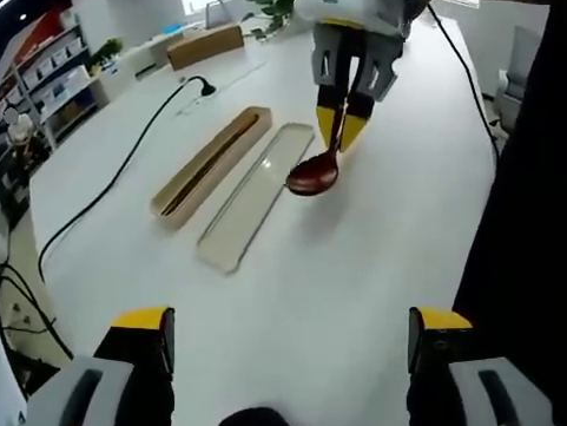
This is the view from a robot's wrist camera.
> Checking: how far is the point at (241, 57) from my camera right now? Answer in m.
Maybe 0.702 metres.
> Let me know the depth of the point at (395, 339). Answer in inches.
About 6.9 inches.
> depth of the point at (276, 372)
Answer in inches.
Maybe 7.0 inches.
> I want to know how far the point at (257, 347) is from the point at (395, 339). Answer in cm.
The distance is about 11.6 centimetres.
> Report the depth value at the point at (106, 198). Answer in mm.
It's roughly 360 millimetres from the lens.
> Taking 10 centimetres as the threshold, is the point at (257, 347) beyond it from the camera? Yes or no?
yes
